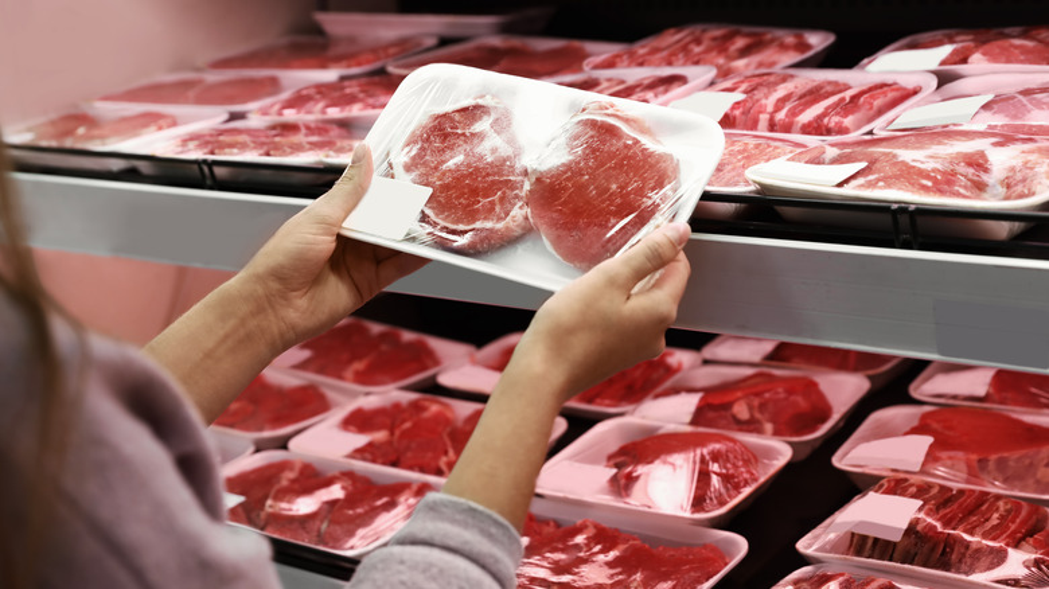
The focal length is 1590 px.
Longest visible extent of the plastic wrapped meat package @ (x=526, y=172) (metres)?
Around 0.217 metres.
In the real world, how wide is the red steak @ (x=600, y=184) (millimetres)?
Around 98 millimetres.
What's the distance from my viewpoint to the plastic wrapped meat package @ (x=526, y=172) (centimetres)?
Around 103.6 centimetres.
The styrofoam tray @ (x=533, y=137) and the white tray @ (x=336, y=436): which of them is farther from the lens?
The white tray.
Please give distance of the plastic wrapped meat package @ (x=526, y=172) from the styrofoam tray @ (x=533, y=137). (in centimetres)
Around 2.9 centimetres.
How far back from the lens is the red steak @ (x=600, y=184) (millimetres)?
Around 991 millimetres.
